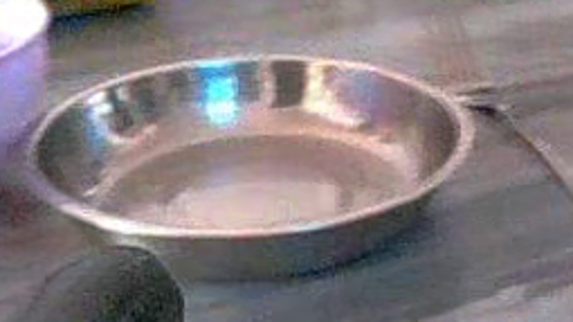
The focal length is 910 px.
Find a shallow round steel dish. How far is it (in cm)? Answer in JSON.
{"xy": [250, 167], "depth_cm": 35.4}
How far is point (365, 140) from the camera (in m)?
0.370
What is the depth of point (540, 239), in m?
0.324
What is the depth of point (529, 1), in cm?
59.0
